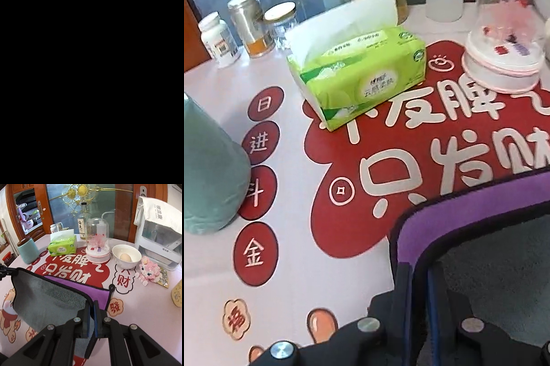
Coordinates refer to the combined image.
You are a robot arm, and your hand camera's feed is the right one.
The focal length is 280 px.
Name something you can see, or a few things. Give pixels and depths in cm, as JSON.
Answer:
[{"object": "teal canister", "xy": [190, 175], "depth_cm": 20.9}, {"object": "green tissue box", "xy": [366, 76], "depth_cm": 26.5}]

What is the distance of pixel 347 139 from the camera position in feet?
0.977

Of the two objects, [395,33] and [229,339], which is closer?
[229,339]

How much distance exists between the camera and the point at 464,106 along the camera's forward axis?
0.296 metres

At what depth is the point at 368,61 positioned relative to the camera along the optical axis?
26.1 cm

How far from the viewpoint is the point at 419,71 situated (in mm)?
299

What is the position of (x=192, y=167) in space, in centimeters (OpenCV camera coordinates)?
(-15.4, -1.6, 20.9)

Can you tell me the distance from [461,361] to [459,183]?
0.677 ft

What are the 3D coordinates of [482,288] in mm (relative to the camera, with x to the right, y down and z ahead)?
(74, 69, 160)

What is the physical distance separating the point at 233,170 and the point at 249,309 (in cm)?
13.4

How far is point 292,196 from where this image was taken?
0.276m

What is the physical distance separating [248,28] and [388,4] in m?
0.250

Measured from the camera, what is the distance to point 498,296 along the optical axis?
158mm

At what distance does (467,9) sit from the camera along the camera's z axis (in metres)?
0.409

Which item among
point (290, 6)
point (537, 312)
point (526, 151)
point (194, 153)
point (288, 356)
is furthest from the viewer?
point (290, 6)

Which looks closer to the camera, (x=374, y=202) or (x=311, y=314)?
(x=311, y=314)

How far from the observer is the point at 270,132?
325 millimetres

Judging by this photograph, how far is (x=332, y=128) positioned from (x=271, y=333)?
215 mm
